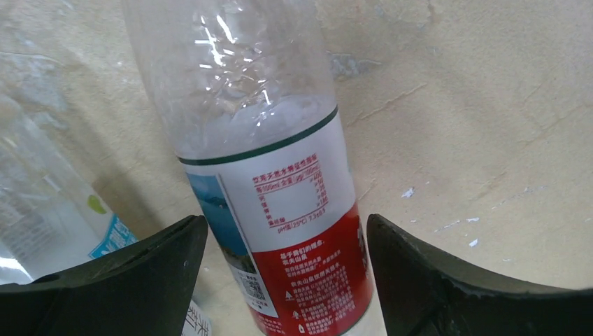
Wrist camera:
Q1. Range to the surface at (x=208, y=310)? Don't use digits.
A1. Twenty-one centimetres.

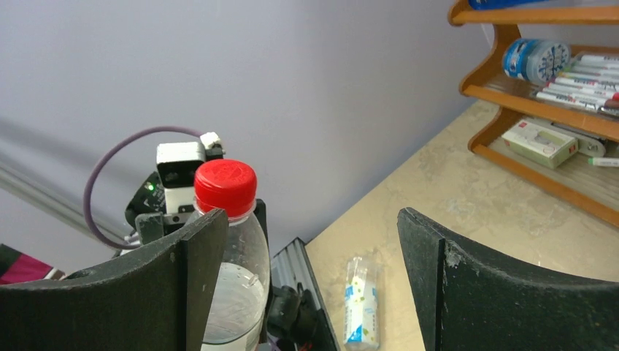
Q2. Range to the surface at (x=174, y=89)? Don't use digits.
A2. Sixty-eight centimetres.

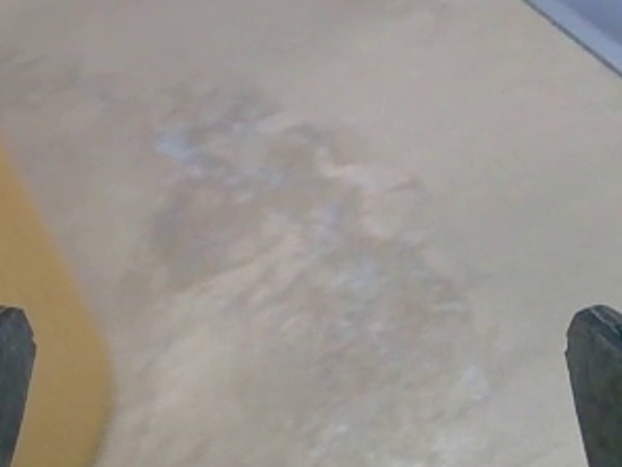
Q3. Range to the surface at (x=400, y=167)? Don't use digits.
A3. Thirty-three centimetres.

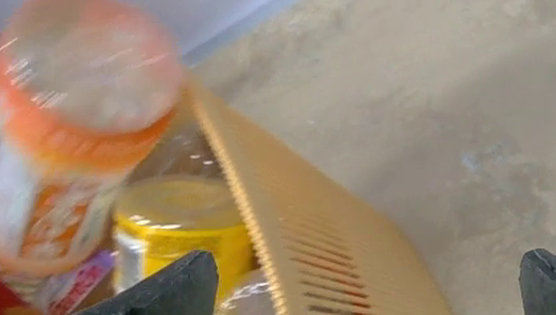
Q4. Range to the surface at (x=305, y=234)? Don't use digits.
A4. Twenty-five centimetres.

